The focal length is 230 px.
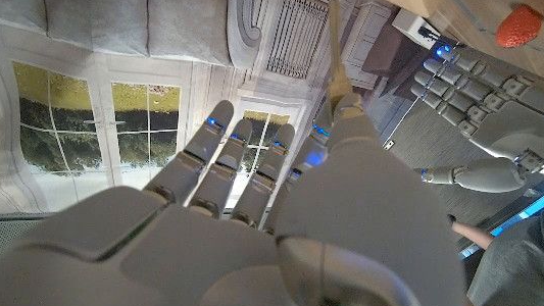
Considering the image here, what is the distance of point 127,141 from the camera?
0.628 metres

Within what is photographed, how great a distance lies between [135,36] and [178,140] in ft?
0.921

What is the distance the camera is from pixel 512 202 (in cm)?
166.6

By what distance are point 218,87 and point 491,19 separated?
589mm

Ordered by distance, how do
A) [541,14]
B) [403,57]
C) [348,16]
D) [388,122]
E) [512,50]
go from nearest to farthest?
[541,14], [512,50], [348,16], [403,57], [388,122]

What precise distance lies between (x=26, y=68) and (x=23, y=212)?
411 millimetres

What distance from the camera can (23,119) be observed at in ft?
1.748

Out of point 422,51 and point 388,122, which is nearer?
point 422,51

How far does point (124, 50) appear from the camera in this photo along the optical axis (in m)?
0.505

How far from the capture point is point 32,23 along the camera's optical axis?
47.4 cm

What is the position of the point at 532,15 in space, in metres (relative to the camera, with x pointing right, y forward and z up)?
(0.337, 0.299, 0.163)

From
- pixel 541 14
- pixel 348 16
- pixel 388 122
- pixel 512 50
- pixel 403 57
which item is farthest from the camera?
pixel 388 122

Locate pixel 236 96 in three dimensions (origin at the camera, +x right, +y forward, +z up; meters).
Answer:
(-0.106, 0.687, 0.153)

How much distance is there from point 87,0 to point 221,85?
0.302m

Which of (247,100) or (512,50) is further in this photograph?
(247,100)

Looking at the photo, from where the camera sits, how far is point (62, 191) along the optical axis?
65.4 centimetres

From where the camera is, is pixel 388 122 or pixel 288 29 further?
pixel 388 122

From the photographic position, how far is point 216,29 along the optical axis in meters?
0.570

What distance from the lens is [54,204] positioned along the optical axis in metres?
0.675

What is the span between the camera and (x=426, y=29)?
2.259 feet

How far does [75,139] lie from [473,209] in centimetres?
262.4

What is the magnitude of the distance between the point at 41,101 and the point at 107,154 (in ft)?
0.544

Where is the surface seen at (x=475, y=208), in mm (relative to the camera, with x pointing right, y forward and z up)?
(1738, 1879, -444)
